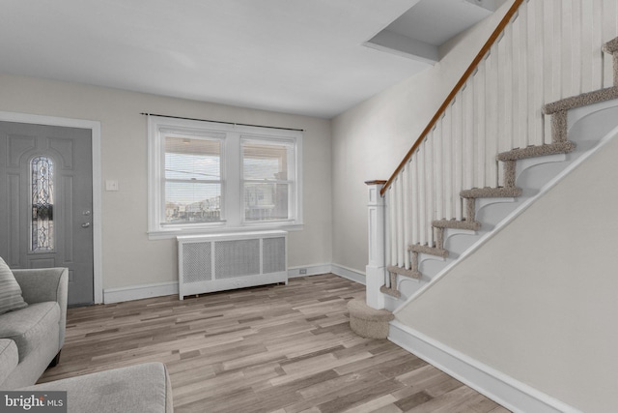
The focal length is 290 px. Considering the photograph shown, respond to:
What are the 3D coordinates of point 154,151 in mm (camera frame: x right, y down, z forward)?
(-1983, -704, 3760)

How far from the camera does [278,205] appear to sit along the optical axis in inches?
182

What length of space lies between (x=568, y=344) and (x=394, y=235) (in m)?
1.26

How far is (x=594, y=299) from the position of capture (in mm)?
1422

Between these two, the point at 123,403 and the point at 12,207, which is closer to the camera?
the point at 123,403

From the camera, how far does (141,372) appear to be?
3.86 feet

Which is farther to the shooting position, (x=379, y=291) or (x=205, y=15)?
(x=379, y=291)

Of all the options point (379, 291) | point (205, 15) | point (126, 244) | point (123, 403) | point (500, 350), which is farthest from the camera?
point (126, 244)

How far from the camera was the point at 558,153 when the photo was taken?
149 centimetres

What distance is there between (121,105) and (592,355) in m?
4.68

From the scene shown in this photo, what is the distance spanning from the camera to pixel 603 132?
138 cm

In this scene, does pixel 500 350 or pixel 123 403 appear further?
pixel 500 350

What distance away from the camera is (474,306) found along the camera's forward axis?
193cm

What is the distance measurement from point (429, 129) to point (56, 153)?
3.90 m

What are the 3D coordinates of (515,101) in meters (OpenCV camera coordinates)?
(1.22, -0.62, 1.74)

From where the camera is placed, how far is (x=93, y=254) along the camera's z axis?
345 cm

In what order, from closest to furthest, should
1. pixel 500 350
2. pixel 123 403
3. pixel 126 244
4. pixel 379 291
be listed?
pixel 123 403 → pixel 500 350 → pixel 379 291 → pixel 126 244

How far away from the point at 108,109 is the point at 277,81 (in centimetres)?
207

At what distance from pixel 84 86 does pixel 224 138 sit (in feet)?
5.44

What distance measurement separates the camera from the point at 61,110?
3326 millimetres

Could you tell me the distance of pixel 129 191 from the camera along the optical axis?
3648 millimetres

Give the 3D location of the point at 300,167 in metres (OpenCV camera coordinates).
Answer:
(-0.13, -0.61, 4.68)

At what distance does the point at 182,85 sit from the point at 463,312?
3612 millimetres
